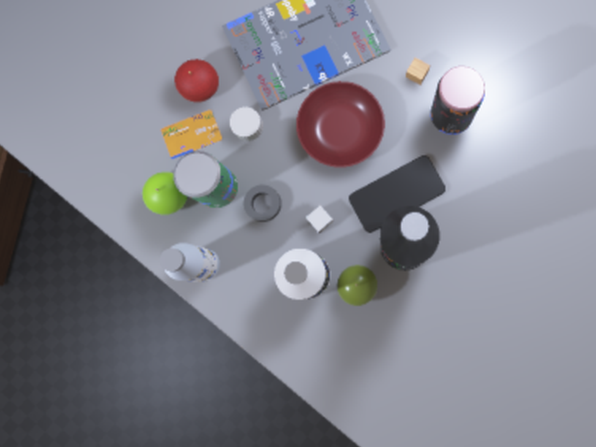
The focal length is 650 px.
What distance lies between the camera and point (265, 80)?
1.048m

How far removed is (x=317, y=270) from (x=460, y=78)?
1.086ft

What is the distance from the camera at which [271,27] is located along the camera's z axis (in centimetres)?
105.7

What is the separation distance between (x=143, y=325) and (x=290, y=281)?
91.7cm

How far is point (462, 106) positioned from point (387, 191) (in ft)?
0.634

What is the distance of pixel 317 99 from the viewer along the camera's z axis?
40.39 inches

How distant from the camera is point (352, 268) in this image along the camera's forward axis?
3.164 feet

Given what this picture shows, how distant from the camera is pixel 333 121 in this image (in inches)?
40.69

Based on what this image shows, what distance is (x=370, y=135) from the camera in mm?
1018

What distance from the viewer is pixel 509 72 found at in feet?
3.316

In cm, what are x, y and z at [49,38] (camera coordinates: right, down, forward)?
(-40.3, -30.4, 111.1)

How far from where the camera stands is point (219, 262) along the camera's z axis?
1.036m

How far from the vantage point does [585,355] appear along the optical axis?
37.45 inches

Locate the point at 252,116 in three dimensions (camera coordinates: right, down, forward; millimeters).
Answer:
(-69, -167, 1025)

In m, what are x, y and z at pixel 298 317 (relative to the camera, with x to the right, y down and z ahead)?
(0.003, 0.143, 1.012)
